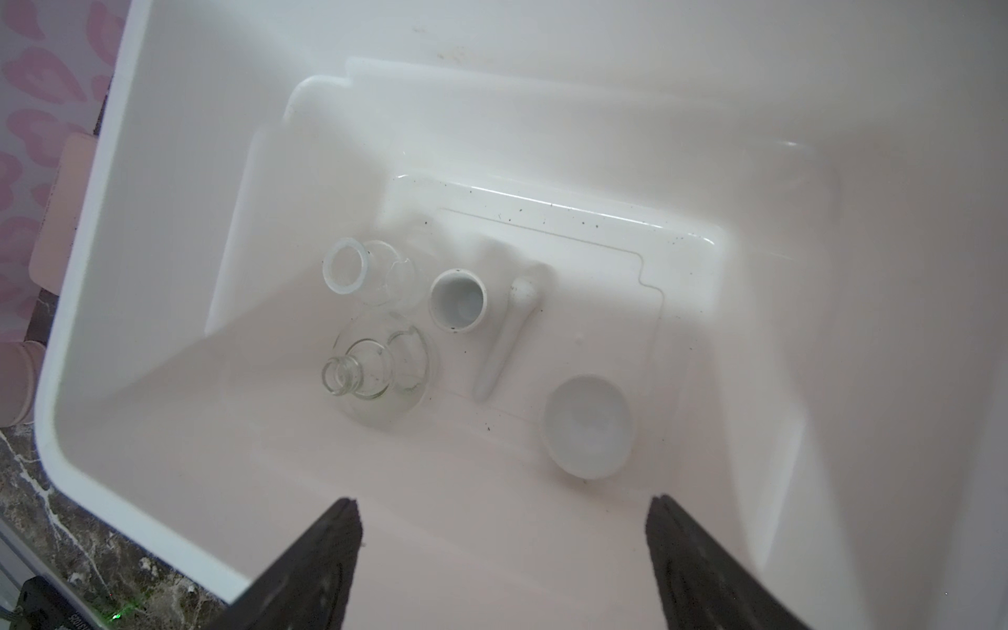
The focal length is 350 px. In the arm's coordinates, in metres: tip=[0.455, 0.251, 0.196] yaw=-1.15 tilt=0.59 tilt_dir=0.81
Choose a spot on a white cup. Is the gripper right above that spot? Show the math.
White cup: at (457, 300)
Going straight down, the gripper lands at: (553, 410)
Gap right in the image ~ -0.068 m
Gap up in the image ~ 0.073 m
Image right, in the arm's axes = (cos(yaw), sin(yaw)) = (cos(-1.15), sin(-1.15)) = (0.408, -0.913)
Image up, in the arm's axes = (-sin(yaw), cos(yaw)) = (0.913, 0.408)
Move = gap right * image right + gap up * image up = -0.068 * (0.408, -0.913) + 0.073 * (0.913, 0.408) = (0.039, 0.092) m
Target = tip + move = (0.455, 0.251) + (0.039, 0.092) = (0.494, 0.343) m
Distance to move = sqrt(0.039**2 + 0.092**2) = 0.100 m
Lined up (within 0.02 m)? 0.100 >= 0.02, so no
